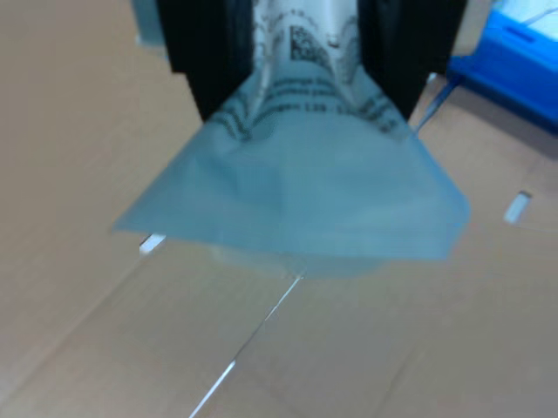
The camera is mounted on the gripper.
Of the spot at 157,111 and the spot at 284,385, the shallower in depth is the spot at 284,385.
Checking the spot at 330,304 against the spot at 117,138, the farther from the camera turns out to be the spot at 117,138.
Going straight from the spot at 76,378 to the spot at 157,111 covers 6.9 inches.
The spot at 76,378 lies at roughly 10.6 inches from the camera.
In camera coordinates, the spot at 204,101 has a depth of 4.0 inches.
From the lens, the spot at 488,124 is about 14.9 inches away.
